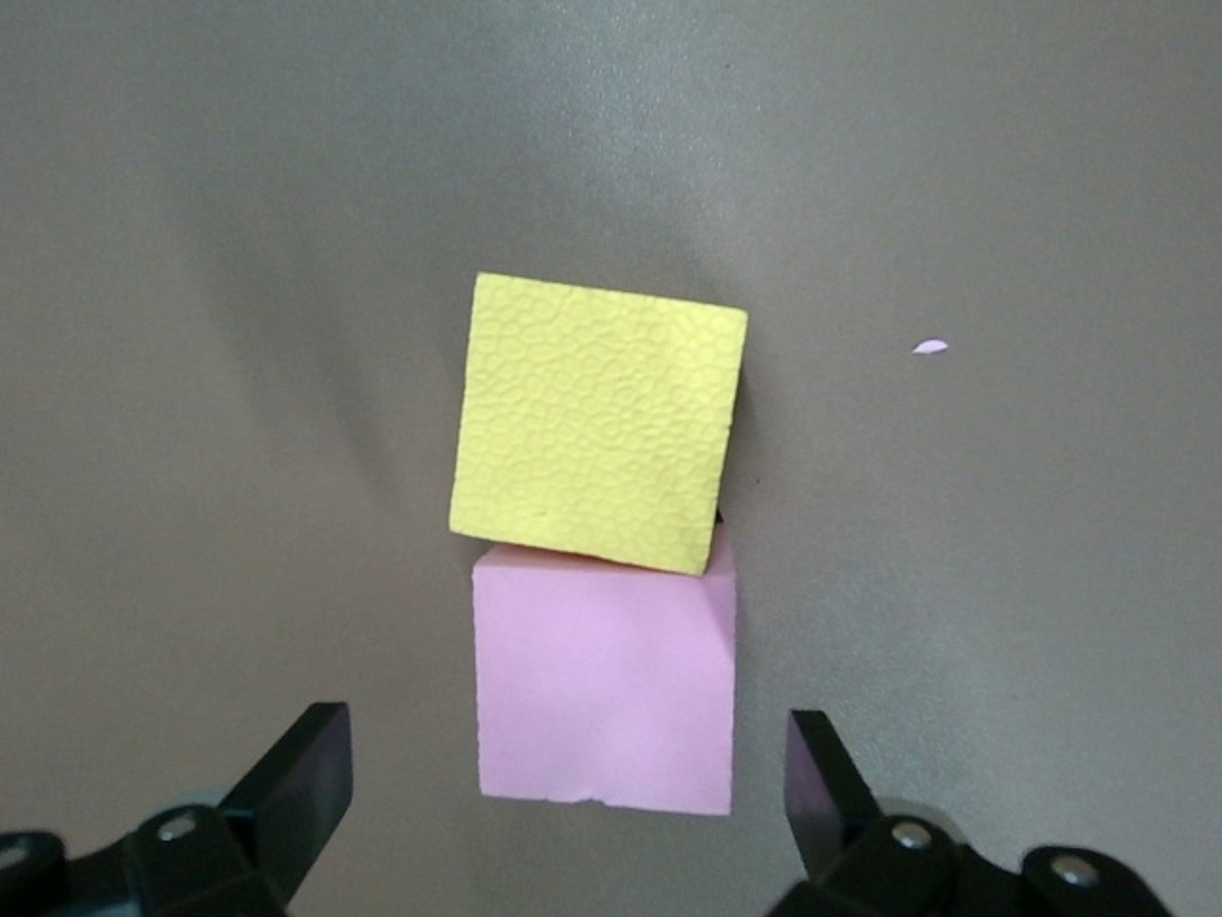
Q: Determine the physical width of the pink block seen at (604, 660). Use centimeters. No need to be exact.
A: About 6 cm, judging by the image.
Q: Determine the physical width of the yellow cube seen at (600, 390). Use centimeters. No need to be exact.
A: About 6 cm, judging by the image.
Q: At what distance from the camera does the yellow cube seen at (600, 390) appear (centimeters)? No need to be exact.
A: 16 cm or so.
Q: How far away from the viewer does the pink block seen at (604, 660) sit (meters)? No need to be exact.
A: The camera is 0.18 m from the pink block seen at (604, 660).
